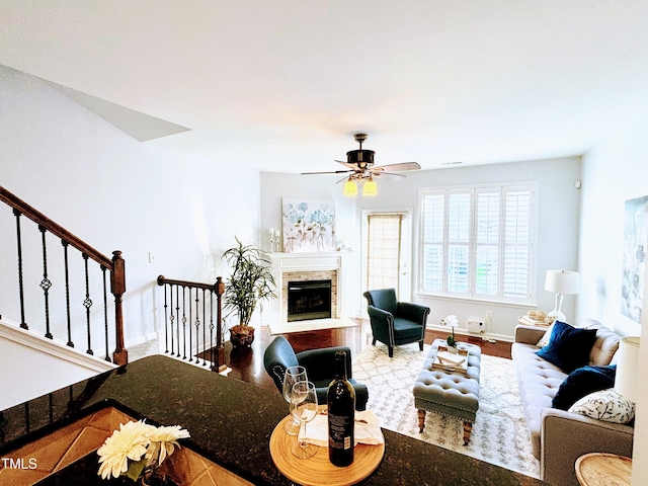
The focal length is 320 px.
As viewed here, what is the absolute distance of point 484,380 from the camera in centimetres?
362

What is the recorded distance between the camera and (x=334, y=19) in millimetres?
1479

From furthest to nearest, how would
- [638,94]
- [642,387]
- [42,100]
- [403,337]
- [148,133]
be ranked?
[403,337] → [148,133] → [42,100] → [638,94] → [642,387]

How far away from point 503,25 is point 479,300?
432cm

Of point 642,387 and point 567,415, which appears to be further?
point 567,415

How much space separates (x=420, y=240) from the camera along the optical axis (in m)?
5.51

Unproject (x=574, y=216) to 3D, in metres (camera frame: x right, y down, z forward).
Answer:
(3.42, -0.37, 4.41)

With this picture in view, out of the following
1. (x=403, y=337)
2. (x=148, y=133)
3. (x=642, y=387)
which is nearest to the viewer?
(x=642, y=387)

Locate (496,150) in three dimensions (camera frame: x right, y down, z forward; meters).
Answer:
(2.13, -1.14, 3.98)

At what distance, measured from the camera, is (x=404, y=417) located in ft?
9.61

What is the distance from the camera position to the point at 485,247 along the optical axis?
503 centimetres

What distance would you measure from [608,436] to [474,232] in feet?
11.7

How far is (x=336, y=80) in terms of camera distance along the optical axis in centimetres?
208

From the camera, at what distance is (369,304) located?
15.0 feet

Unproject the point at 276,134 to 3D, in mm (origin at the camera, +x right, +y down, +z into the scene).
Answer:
(-482, -1114, 3299)

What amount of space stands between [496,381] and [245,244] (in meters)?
3.96

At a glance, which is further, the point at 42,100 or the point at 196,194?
the point at 196,194

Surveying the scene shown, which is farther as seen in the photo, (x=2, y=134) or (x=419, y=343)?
(x=419, y=343)

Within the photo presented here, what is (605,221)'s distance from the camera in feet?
11.2

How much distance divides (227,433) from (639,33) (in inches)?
98.9

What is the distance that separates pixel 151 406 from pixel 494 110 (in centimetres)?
299

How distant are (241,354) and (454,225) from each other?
3.80m

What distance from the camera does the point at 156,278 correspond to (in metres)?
3.88
